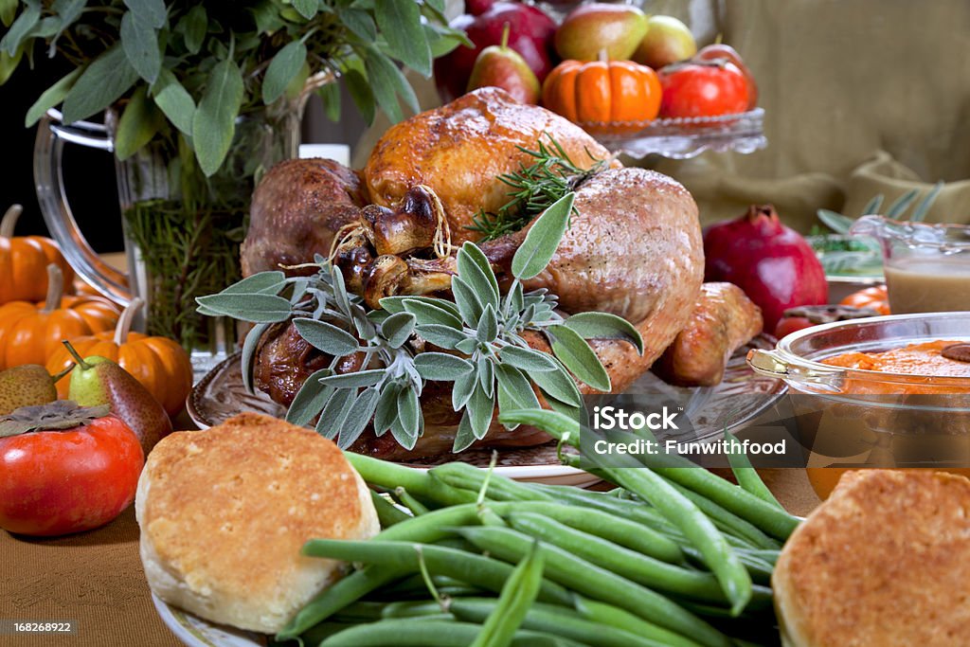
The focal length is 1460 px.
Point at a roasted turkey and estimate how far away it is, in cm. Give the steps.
Pixel: (444, 193)
Edge pixels: (246, 240), (700, 243)
Span in the image = sqrt((700 - 246)^2 + (243 - 240)^2) = 454 px
Physical span: about 25.5 cm
Distance from the camera = focal length * physical span / span in the image = 1460 * 25.5 / 454 = 82.0 cm
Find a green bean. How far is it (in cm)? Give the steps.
Pixel: (433, 561)
Edge pixels: (309, 541), (570, 594)
Span in the image = sqrt((570 - 309)^2 + (594 - 541)^2) = 266 px
Physical span: about 10.4 cm
Distance from the camera = focal length * physical span / span in the image = 1460 * 10.4 / 266 = 57.1 cm
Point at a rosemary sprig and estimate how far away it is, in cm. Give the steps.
Pixel: (533, 189)
Edge pixels: (480, 233), (588, 152)
Span in the image = sqrt((588 - 480)^2 + (233 - 152)^2) = 135 px
Physical span: about 7.8 cm
Distance from the camera = focal length * physical span / span in the image = 1460 * 7.8 / 135 = 84.4 cm
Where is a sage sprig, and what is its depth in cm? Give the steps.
Pixel: (441, 325)
Edge pixels: (201, 310), (639, 336)
Span in the image = sqrt((639 - 201)^2 + (336 - 310)^2) = 439 px
Physical span: about 22.5 cm
Distance from the camera = focal length * physical span / span in the image = 1460 * 22.5 / 439 = 74.8 cm
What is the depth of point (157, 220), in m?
0.969
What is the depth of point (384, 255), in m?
0.759
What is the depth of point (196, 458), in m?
0.600
